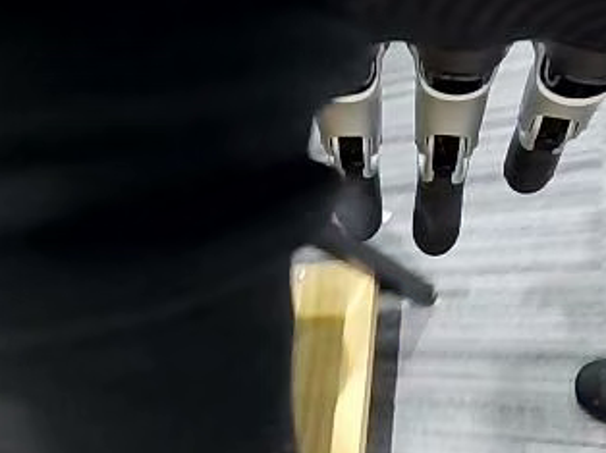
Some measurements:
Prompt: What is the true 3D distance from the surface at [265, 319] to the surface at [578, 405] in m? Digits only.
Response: 0.546

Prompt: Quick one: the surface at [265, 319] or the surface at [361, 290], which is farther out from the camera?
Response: surface at [361, 290]

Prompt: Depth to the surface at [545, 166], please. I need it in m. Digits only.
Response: 0.155

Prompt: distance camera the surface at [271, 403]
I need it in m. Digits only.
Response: 0.062

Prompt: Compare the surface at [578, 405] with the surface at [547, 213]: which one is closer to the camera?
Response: surface at [578, 405]

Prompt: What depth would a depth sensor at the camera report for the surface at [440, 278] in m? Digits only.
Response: 0.639

